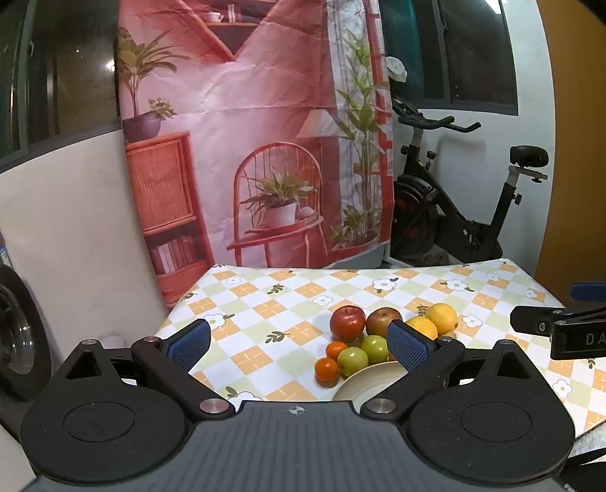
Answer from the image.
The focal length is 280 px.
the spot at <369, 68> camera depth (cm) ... 114.6
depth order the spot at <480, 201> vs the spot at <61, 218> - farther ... spot at <480, 201>
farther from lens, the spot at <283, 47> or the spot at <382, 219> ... spot at <382, 219>
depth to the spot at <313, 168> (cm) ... 115.0
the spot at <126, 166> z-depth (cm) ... 95.6
